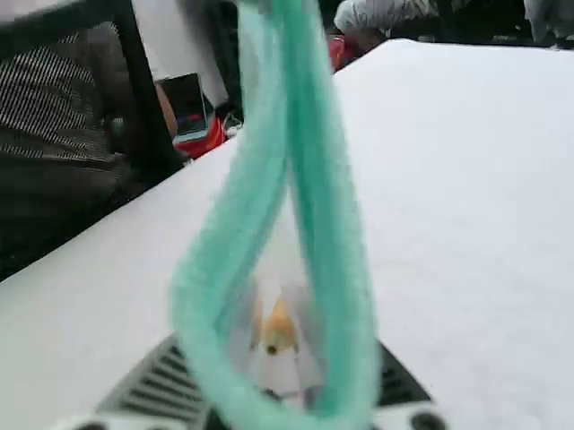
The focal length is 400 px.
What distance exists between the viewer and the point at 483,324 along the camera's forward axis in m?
0.24

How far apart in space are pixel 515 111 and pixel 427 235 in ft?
0.64

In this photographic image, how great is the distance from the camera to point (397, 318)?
0.875ft

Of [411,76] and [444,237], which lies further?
[411,76]

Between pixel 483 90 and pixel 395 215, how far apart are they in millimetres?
224

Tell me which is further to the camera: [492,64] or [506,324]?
[492,64]

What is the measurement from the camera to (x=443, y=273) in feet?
0.93

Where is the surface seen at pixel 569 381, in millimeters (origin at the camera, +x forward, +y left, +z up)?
(205, -143, -83)

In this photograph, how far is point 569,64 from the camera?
0.44 meters

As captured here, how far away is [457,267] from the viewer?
0.28m

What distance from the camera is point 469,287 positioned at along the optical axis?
0.880 feet

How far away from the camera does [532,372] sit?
0.704 feet

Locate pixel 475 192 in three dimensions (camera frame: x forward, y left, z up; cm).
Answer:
(33.9, -15.6, 2.1)

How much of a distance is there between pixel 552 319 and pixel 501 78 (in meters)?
0.33

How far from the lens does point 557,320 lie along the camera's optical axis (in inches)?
9.15

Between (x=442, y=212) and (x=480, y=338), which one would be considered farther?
(x=442, y=212)

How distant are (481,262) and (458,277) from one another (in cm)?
2.0

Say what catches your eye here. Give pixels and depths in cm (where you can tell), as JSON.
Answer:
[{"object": "white table", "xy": [466, 179], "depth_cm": 35.4}, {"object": "teal pouch", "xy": [327, 233]}]
